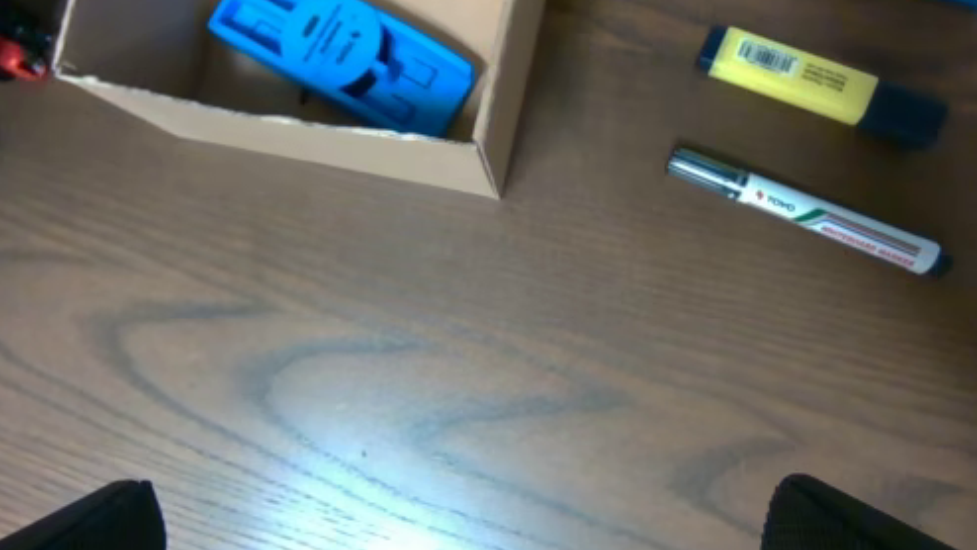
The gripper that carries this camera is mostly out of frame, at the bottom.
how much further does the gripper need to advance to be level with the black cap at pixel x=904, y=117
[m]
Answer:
0.238 metres
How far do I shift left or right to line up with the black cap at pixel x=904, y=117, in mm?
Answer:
right 210 millimetres
